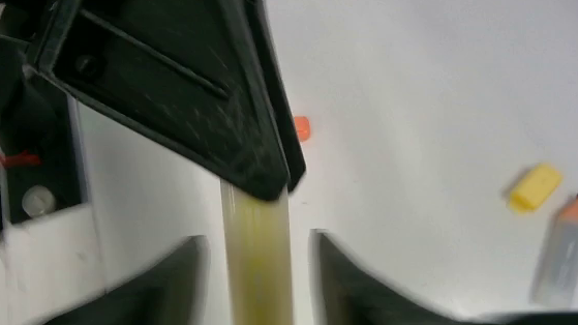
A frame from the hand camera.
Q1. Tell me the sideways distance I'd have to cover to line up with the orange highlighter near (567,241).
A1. 0.244 m right

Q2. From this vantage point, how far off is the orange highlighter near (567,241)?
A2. 0.326 m

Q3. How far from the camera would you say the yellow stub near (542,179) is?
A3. 0.333 m

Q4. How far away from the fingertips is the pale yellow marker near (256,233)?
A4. 0.016 m

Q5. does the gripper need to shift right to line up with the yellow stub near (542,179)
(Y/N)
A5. Y

